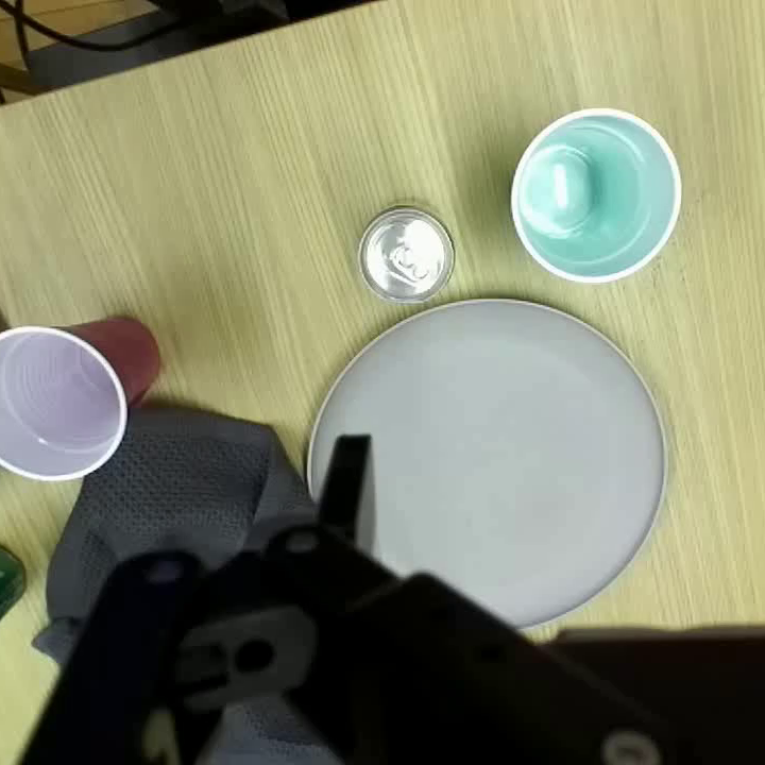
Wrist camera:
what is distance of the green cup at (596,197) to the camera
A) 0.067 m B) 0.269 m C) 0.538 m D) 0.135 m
C
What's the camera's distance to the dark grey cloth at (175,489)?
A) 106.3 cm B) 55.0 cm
B
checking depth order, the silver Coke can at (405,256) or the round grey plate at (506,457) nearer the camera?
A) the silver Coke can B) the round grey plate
A
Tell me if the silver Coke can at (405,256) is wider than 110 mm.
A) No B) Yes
A
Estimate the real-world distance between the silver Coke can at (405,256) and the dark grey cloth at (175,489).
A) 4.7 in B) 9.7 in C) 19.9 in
B
